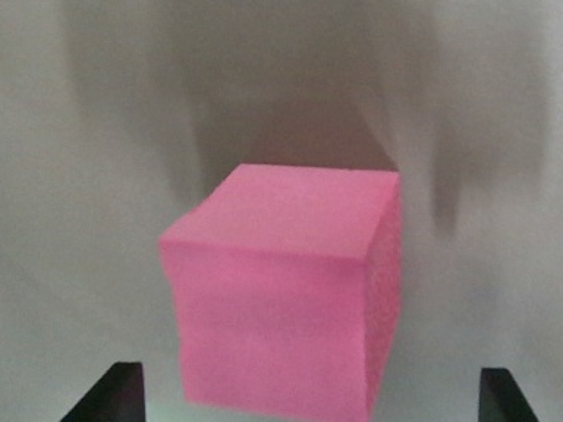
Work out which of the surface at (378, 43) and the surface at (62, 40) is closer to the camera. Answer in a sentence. It's the surface at (378, 43).
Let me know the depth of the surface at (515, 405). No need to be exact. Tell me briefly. 13 centimeters.
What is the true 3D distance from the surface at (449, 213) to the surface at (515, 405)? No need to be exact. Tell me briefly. 8 centimeters or so.
